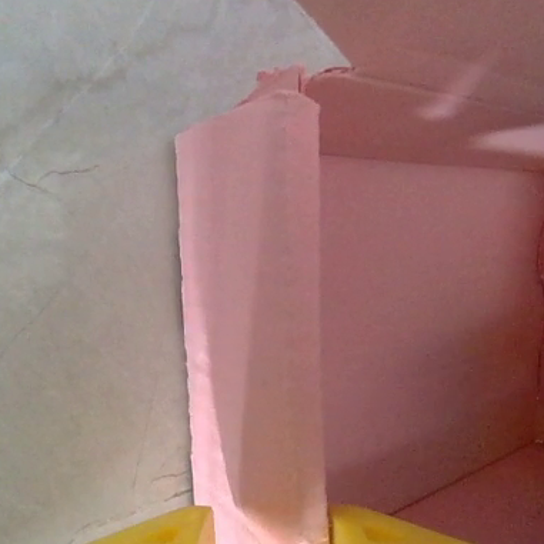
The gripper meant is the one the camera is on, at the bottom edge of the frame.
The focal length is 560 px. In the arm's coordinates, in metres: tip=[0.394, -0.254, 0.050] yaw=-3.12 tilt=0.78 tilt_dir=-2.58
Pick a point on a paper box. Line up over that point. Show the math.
Paper box: at (407, 220)
Where the gripper would land: (269, 535)
Gap right in the picture ≈ 0.061 m
Gap up in the picture ≈ 0.057 m
Picture right, in the arm's axes = (cos(yaw), sin(yaw)) = (cos(-3.12), sin(-3.12)) = (-1.000, -0.022)
Picture up, in the arm's axes = (-sin(yaw), cos(yaw)) = (0.022, -1.000)
Move = gap right · picture right + gap up · picture up = 0.061 · (-1.000, -0.022) + 0.057 · (0.022, -1.000) = (-0.060, -0.058) m
Goal = tip + move = (0.394, -0.254) + (-0.060, -0.058) = (0.334, -0.312) m
Distance to move = √((-0.060)² + (-0.058)²) = 0.083 m
Lined up before the move (within 0.02 m)? 0.083 ≥ 0.02, so no
